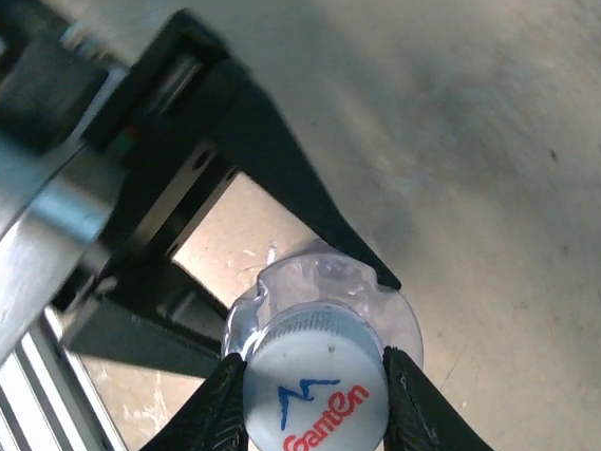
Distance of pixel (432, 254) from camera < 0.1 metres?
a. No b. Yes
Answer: a.
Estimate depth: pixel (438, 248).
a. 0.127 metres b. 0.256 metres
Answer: b.
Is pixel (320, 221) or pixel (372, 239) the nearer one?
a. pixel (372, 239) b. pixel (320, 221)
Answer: b.
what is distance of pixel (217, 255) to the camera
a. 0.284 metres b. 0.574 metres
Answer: a.
